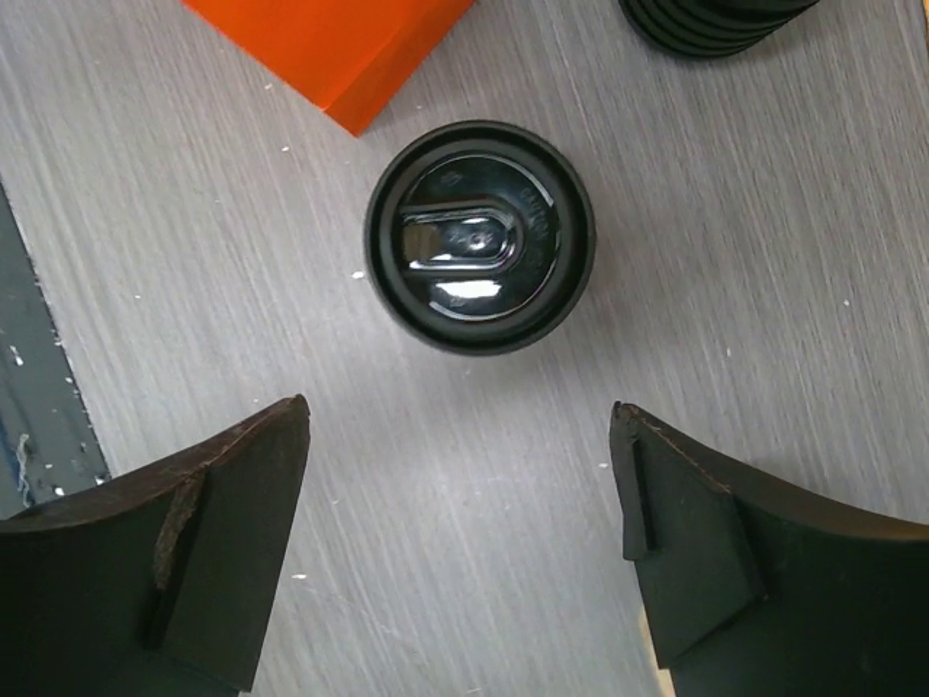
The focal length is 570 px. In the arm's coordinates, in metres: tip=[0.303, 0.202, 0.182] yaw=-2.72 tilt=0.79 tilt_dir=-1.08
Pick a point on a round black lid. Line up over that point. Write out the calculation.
Round black lid: at (479, 237)
Spot straight below the gripper: (484, 353)
Gap right in the image: about 0.002 m
Gap up in the image: about 0.053 m
Image right, in the arm's axes = (cos(yaw), sin(yaw)) = (cos(-2.72), sin(-2.72)) = (-0.912, -0.409)
Image up, in the arm's axes = (-sin(yaw), cos(yaw)) = (0.409, -0.912)
Move = gap right * image right + gap up * image up = 0.002 * (-0.912, -0.409) + 0.053 * (0.409, -0.912) = (0.020, -0.049) m
Target = tip + move = (0.303, 0.202) + (0.020, -0.049) = (0.323, 0.153) m
Length of the move = sqrt(0.020^2 + (-0.049)^2) = 0.053 m
Lined up before moving (within 0.02 m)? 0.053 >= 0.02, so no
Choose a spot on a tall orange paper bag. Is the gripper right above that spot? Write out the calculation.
Tall orange paper bag: at (341, 51)
Spot straight below the gripper: (484, 353)
Gap right in the image: about -0.056 m
Gap up in the image: about 0.131 m
Image right, in the arm's axes = (cos(yaw), sin(yaw)) = (cos(-2.72), sin(-2.72)) = (-0.912, -0.409)
Image up, in the arm's axes = (-sin(yaw), cos(yaw)) = (0.409, -0.912)
Move = gap right * image right + gap up * image up = -0.056 * (-0.912, -0.409) + 0.131 * (0.409, -0.912) = (0.105, -0.097) m
Target = tip + move = (0.303, 0.202) + (0.105, -0.097) = (0.408, 0.105) m
Length of the move = sqrt(0.105^2 + (-0.097)^2) = 0.143 m
Lined up (within 0.02 m)? 0.143 >= 0.02, so no
